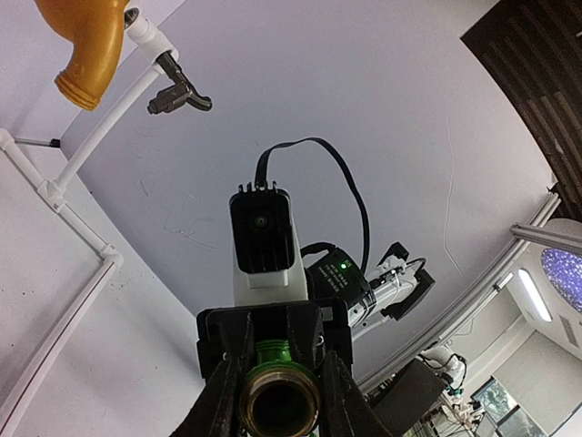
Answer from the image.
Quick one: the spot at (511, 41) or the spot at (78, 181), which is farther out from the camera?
spot at (511, 41)
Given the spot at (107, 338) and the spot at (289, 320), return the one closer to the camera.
spot at (289, 320)
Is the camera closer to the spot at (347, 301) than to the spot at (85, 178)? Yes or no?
yes
